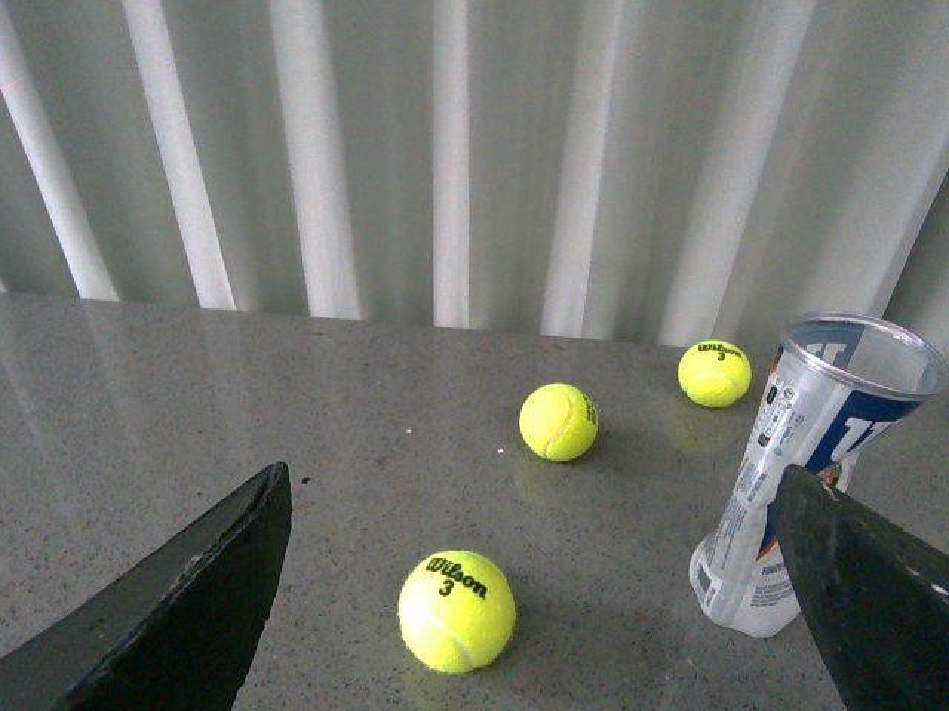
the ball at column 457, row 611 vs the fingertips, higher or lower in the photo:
lower
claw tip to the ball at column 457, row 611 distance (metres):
0.251
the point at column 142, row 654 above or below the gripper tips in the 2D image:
below
